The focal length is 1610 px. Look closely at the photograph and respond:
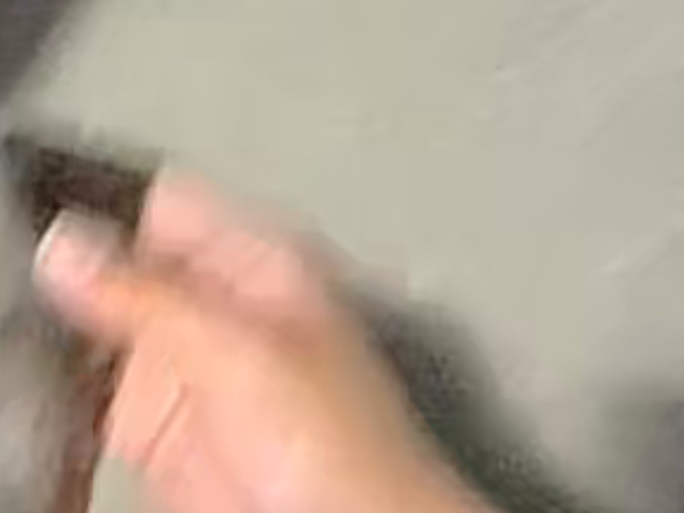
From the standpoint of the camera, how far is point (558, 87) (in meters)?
1.076

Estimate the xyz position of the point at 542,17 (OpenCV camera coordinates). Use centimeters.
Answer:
(13.3, -15.9, 108.4)

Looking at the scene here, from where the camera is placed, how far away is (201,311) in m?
0.406

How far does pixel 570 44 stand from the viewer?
107.7cm

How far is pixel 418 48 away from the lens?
3.613 feet

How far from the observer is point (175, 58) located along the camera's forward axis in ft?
3.560

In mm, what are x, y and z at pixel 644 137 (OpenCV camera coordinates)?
(193, -77, 1052)

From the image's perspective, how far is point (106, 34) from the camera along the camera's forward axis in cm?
107.6

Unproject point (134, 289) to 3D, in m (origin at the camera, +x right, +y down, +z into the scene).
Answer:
(-0.054, 0.009, 0.412)

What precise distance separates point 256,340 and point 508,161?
69.8cm

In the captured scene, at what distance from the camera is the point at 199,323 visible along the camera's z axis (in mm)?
403

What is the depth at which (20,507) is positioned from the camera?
43.8 centimetres

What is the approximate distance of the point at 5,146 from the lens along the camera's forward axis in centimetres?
39.8
